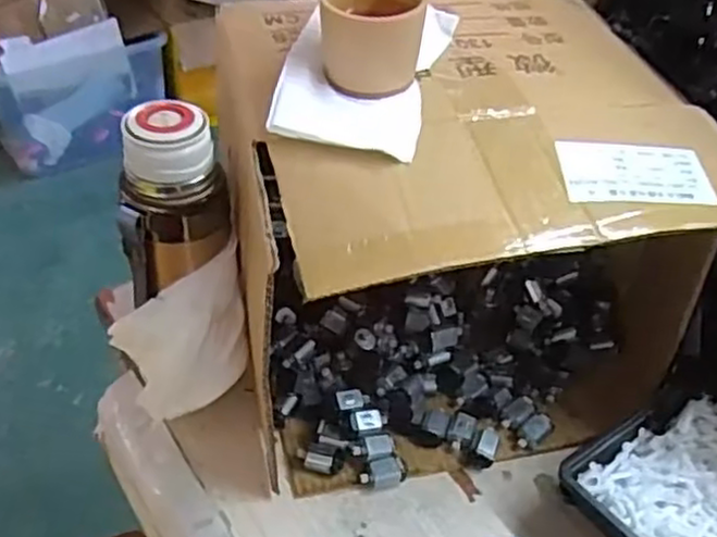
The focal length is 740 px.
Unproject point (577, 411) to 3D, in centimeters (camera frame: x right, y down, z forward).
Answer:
(17.3, 11.4, 57.9)

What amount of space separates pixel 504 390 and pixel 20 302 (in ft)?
4.337

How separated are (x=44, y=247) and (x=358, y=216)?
4.762 ft

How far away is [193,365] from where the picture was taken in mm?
508

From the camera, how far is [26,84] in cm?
179.5

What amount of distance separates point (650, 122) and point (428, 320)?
0.683ft

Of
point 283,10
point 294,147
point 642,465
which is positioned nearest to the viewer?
point 294,147

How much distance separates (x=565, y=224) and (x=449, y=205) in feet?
0.211

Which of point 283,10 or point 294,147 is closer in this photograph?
point 294,147

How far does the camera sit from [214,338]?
1.674 feet

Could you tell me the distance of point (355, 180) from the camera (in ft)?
1.431

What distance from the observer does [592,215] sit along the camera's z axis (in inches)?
16.84

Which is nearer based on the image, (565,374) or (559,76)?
(559,76)

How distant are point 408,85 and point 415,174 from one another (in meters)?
0.077

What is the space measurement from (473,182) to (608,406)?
0.244 metres

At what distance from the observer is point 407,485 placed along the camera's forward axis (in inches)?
20.65

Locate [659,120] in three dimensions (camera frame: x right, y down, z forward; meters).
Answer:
(0.195, -0.094, 0.501)

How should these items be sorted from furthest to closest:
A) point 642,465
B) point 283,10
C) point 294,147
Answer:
1. point 283,10
2. point 642,465
3. point 294,147

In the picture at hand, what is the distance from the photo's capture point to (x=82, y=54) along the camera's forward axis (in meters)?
1.826

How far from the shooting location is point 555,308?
60.6cm

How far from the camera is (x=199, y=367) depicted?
1.678 feet

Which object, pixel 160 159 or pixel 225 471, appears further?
pixel 225 471

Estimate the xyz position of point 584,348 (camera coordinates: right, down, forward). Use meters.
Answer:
(0.182, 0.066, 0.597)
